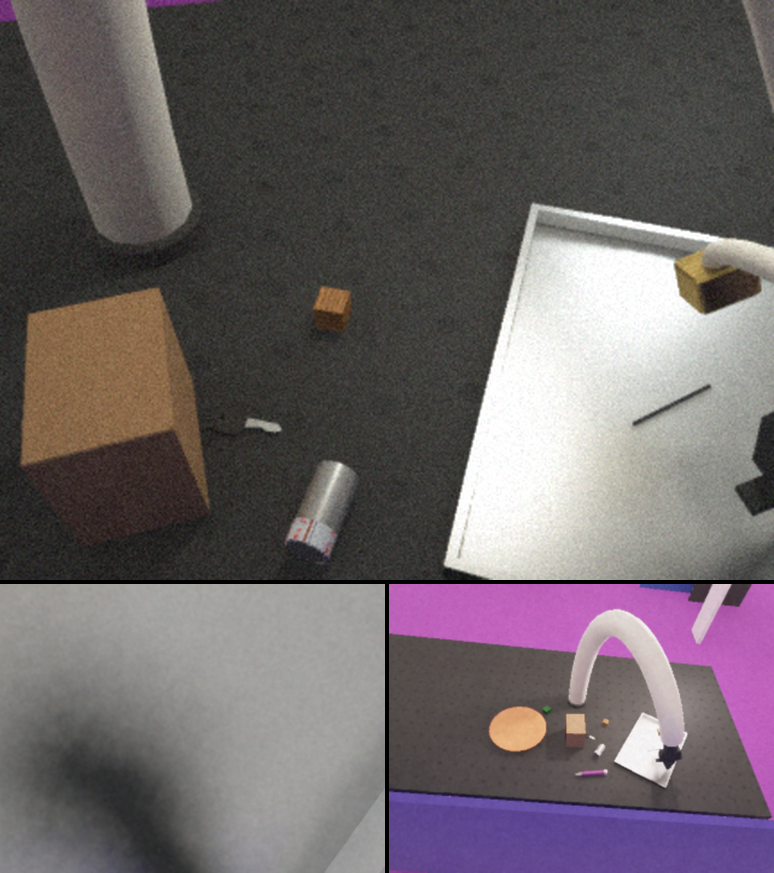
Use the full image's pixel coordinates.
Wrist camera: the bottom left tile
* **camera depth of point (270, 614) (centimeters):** 9.9
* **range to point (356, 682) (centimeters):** 10.8
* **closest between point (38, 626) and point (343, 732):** point (38, 626)
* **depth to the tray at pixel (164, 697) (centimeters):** 10.1
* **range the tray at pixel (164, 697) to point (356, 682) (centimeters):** 4.1
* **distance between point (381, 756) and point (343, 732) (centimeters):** 1.3
